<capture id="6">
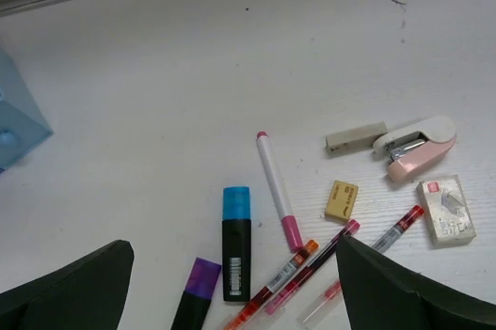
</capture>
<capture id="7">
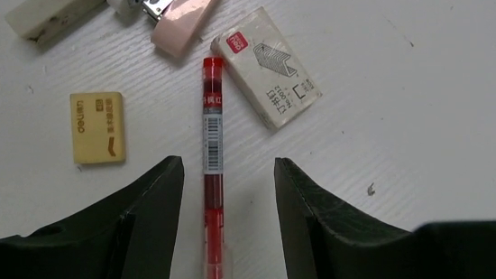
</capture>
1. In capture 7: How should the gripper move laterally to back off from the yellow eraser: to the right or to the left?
right
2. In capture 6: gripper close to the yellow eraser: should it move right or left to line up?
right
